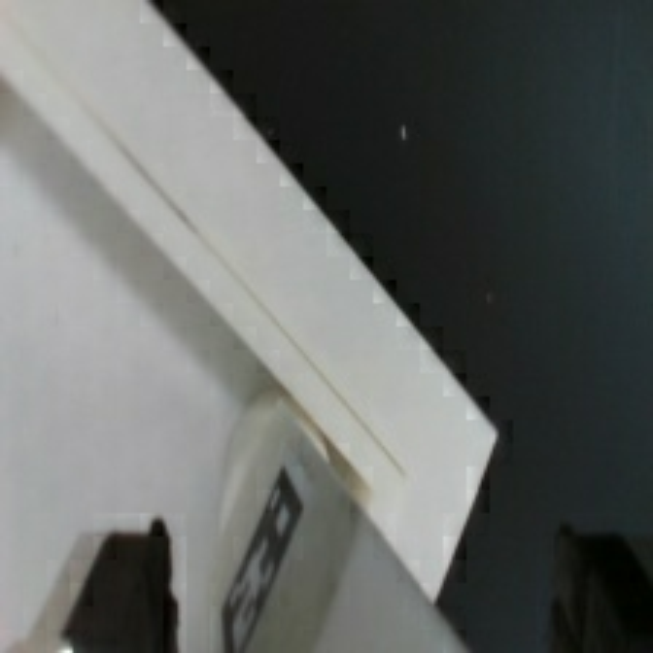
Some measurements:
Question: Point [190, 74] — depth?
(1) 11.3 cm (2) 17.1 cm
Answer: (1)

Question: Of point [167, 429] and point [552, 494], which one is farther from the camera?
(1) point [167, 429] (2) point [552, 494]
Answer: (2)

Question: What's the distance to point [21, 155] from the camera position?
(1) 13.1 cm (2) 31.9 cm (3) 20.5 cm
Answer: (1)

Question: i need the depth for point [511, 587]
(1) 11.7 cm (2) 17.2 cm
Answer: (2)

